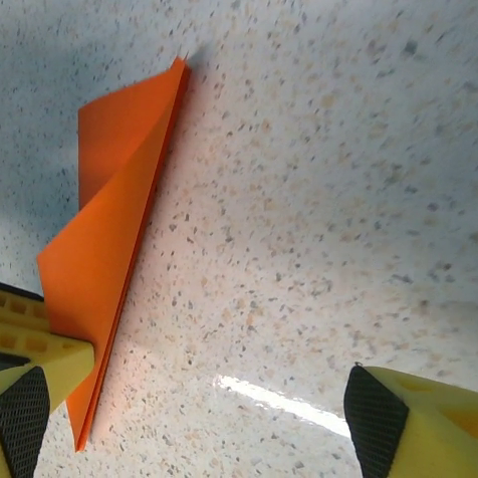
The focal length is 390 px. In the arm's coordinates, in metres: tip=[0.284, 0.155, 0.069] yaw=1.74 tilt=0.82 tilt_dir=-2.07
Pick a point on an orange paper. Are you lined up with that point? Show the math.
Orange paper: pixel (86, 262)
Where the gripper would land, going straight down: (307, 338)
Error right in the picture ~ -0.083 m
Error up in the picture ~ 0.026 m
Picture right, in the arm's axes = (cos(yaw), sin(yaw)) = (cos(1.74), sin(1.74)) = (-0.168, 0.986)
Picture up, in the arm's axes = (-sin(yaw), cos(yaw)) = (-0.986, -0.168)
Move = error right * picture right + error up * picture up = -0.083 * (-0.168, 0.986) + 0.026 * (-0.986, -0.168) = (-0.012, -0.086) m
Goal = tip + move = (0.284, 0.155) + (-0.012, -0.086) = (0.272, 0.069) m
Length of the move = sqrt((-0.012)**2 + (-0.086)**2) = 0.087 m
Lined up (within 0.02 m)? 0.087 >= 0.02, so no
